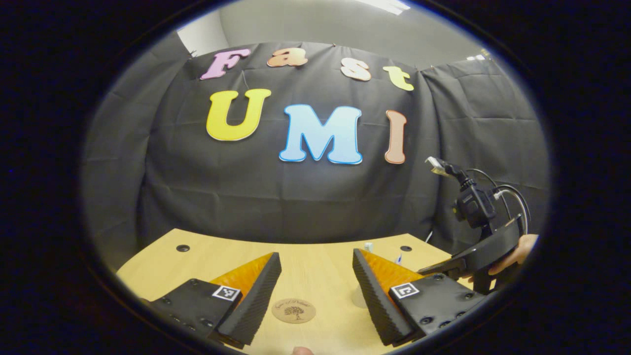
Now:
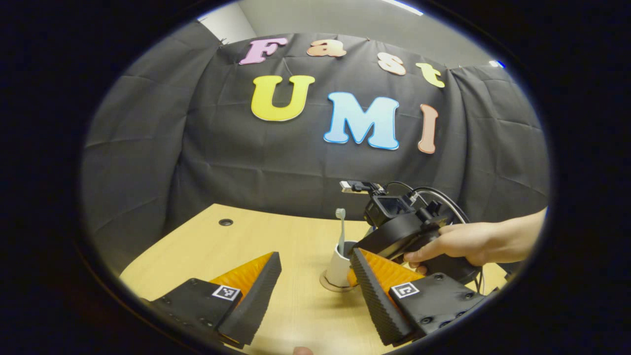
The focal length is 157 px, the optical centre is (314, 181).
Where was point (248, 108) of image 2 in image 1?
[204, 128]
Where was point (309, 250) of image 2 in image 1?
hidden
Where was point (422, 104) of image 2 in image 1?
[388, 110]
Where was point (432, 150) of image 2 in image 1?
[401, 159]
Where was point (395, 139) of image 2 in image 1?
[357, 152]
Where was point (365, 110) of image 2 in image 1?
[323, 123]
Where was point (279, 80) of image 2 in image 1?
[235, 95]
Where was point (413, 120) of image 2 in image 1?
[378, 129]
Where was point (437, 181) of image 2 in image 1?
[410, 192]
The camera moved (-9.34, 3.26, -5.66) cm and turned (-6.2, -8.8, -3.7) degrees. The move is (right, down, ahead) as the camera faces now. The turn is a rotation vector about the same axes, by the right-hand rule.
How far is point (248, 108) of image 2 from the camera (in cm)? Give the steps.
Same point in image 1: (204, 128)
Lens distortion: too large to triangulate
Estimated depth ≈ 73.3 cm
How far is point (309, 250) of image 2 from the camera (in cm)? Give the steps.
Same point in image 1: hidden, so can't triangulate
Estimated depth ≈ 46.7 cm
